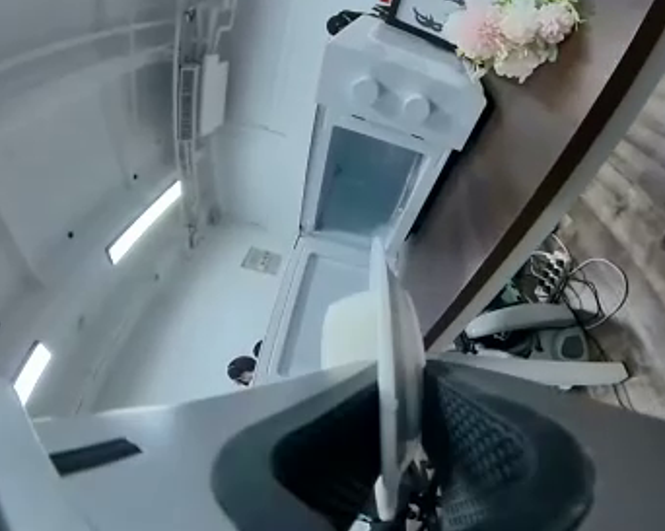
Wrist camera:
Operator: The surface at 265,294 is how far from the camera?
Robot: 445.8 cm.
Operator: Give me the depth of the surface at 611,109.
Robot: 14.9 cm.
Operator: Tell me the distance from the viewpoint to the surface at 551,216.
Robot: 24.9 cm.
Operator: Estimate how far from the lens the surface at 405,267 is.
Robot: 66.6 cm.
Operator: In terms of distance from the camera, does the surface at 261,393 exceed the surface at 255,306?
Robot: Nope.
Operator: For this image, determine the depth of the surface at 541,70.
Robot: 23.0 cm.
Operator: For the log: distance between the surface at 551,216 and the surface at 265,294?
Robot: 440.5 cm.
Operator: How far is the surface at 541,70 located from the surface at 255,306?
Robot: 440.3 cm.
